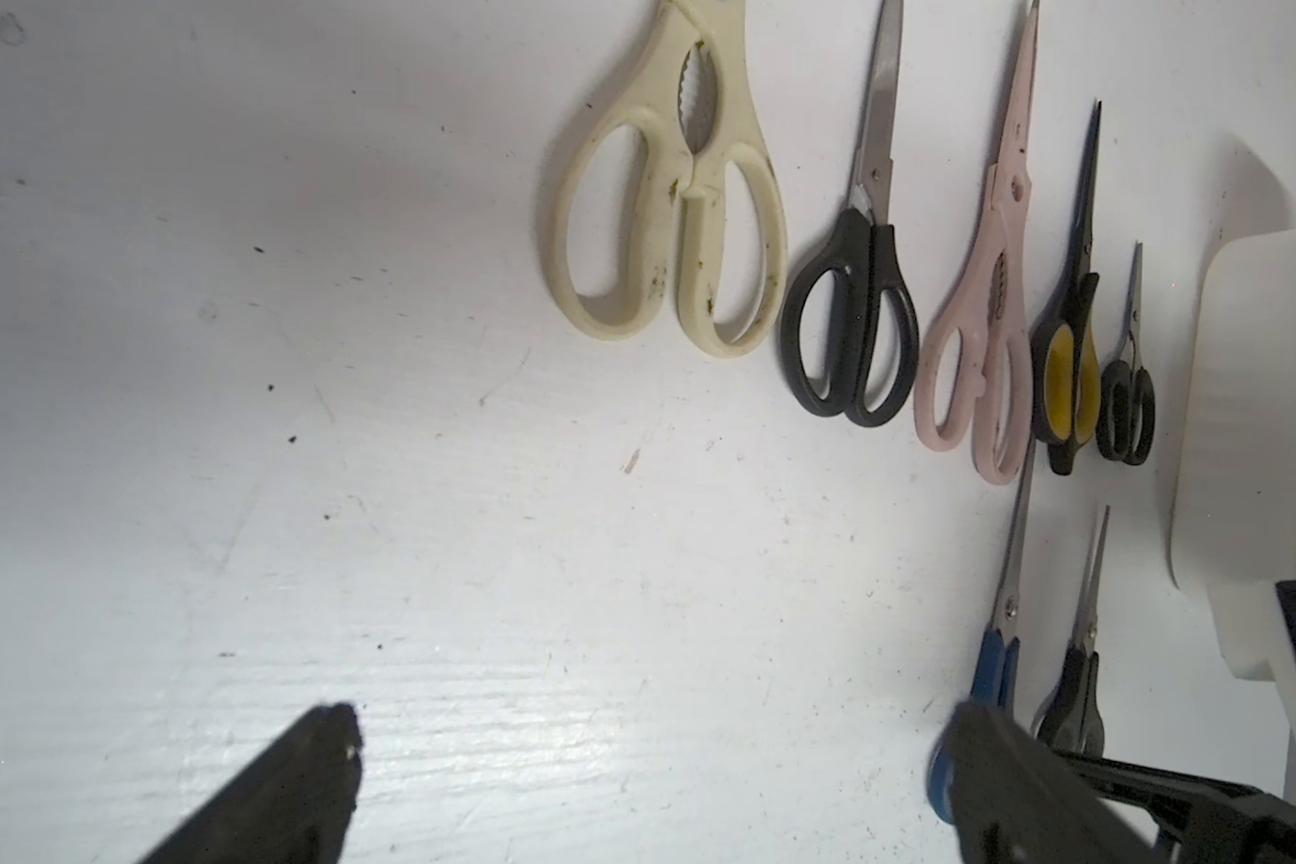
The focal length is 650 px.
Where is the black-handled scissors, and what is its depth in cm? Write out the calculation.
Position in the image: (1125, 414)
Opposite edges: (1123, 462), (1138, 242)
Size in pixels = √((1138 - 1123)² + (462 - 242)²) = 221 px
Real size ≈ 11.8 cm
Depth = focal length × real size / size in pixels = 650 × 11.8 / 221 = 34.7 cm
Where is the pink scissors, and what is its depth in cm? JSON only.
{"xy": [985, 313], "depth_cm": 28.5}
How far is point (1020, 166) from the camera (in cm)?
29.3
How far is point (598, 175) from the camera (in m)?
0.19
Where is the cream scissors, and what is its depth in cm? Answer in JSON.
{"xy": [701, 4], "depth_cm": 19.8}
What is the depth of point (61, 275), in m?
0.13
